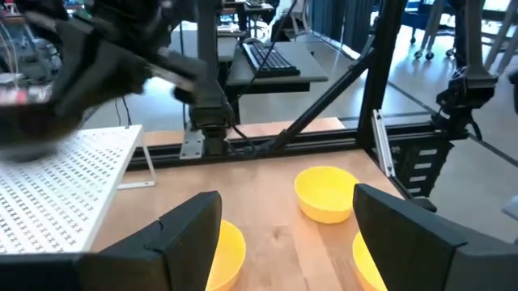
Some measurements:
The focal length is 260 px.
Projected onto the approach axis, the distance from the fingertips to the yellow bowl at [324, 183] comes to 36.6cm.
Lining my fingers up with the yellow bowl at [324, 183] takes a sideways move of 11.4cm to the right.
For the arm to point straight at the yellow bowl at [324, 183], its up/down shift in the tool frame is 18.4cm down.
